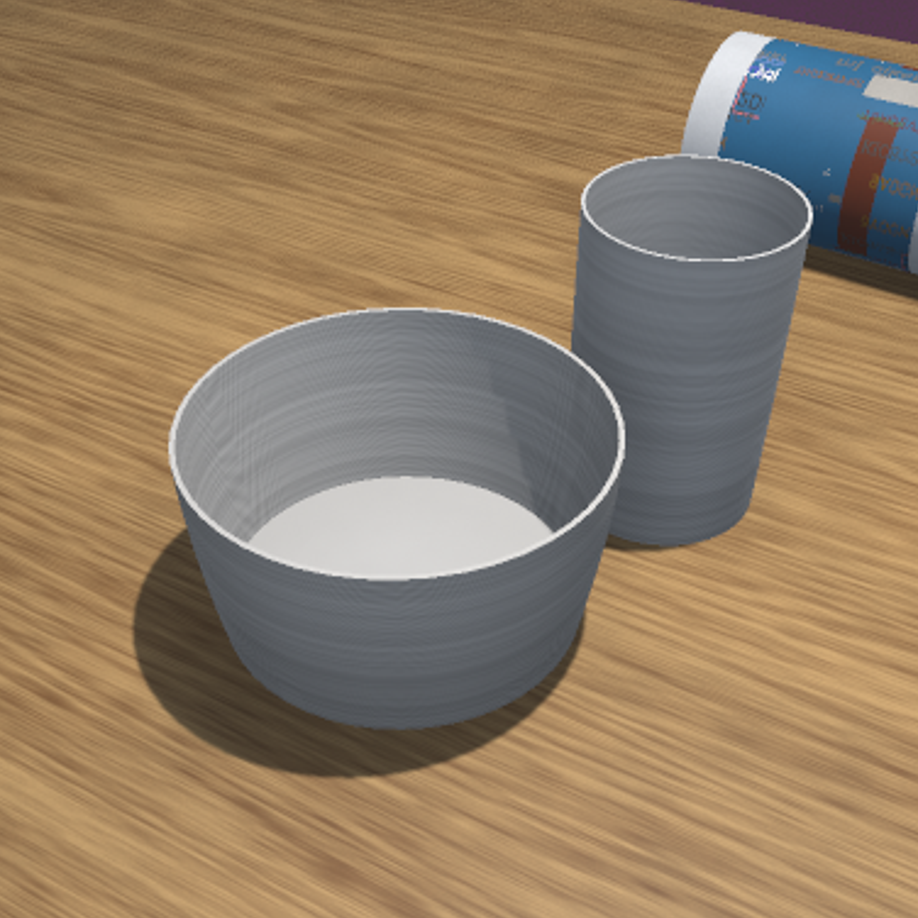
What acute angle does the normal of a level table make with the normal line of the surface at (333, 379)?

84 deg

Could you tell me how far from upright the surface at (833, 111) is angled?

47 deg

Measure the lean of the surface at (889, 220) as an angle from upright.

7 deg

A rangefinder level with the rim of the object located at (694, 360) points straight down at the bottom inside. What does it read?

0.086 m

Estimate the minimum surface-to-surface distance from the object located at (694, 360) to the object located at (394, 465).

0.005 m

